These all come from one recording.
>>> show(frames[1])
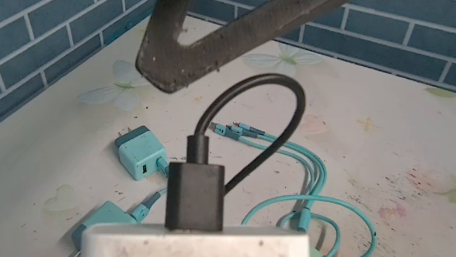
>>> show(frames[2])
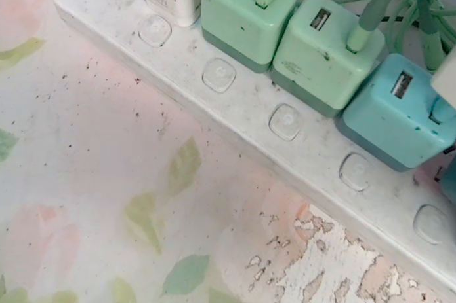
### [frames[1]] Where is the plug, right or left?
left

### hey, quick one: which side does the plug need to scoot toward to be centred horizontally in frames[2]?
left

